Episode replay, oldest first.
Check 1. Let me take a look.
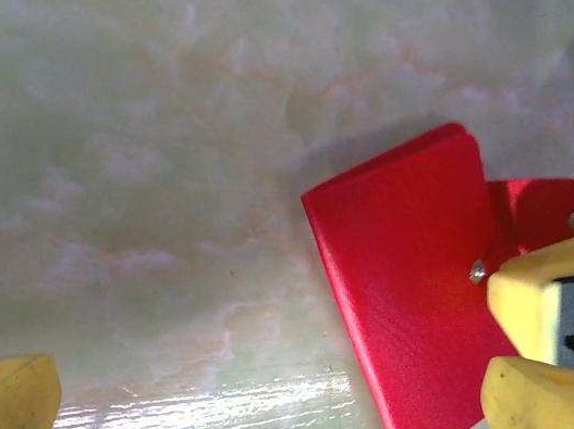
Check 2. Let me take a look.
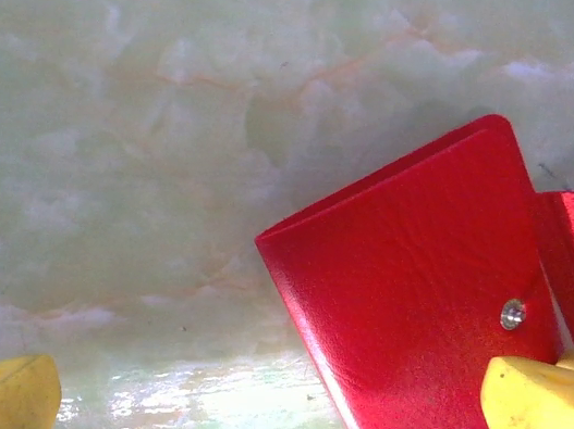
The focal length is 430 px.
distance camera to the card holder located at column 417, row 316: 5 inches.
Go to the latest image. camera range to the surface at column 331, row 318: 5 inches.
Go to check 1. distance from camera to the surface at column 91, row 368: 5 inches.
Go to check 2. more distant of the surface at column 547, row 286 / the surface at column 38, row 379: The surface at column 547, row 286.
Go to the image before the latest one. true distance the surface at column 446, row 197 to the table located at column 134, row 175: 4 inches.
